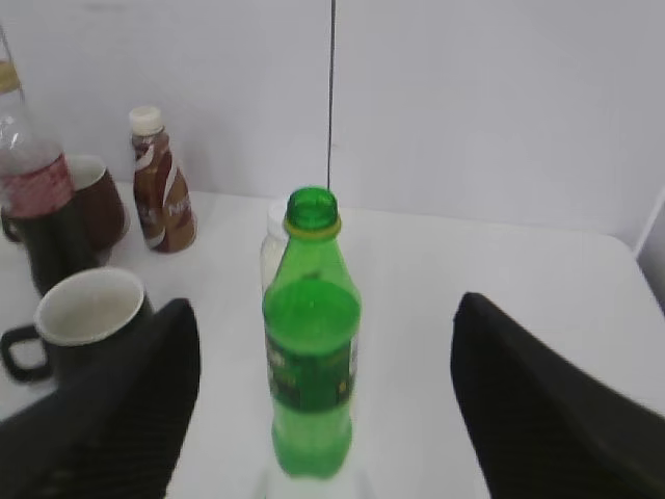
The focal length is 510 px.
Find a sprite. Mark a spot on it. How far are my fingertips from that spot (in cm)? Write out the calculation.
Where the fingertips would meet: pixel (329, 337), depth ≈ 12.1 cm
Sprite: pixel (309, 355), depth ≈ 28.3 cm
Ahead = object depth - fingertip depth = 28.3 - 12.1 = 16.2 cm
Right of the fingertips ≈ -1.3 cm
Down from the fingertips ≈ 4.4 cm
Total distance = sqrt(ahead^2 + right^2 + down^2) = sqrt(16.2^2 + (-1.3)^2 + 4.4^2) = 16.8 cm
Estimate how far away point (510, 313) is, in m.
0.504
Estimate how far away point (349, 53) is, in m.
0.521
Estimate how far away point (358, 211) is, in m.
0.634
